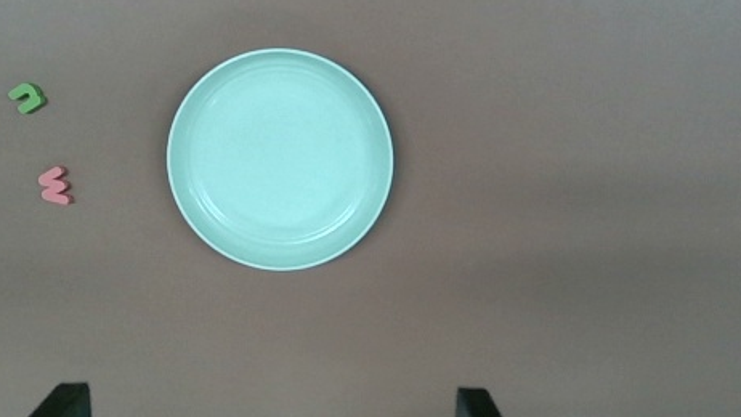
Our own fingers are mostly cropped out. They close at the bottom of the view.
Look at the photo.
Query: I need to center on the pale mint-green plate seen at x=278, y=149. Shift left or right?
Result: Left
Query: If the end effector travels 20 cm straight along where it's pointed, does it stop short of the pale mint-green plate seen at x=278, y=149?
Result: Yes
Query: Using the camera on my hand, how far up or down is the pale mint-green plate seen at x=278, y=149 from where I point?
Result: Up by 3.6 cm
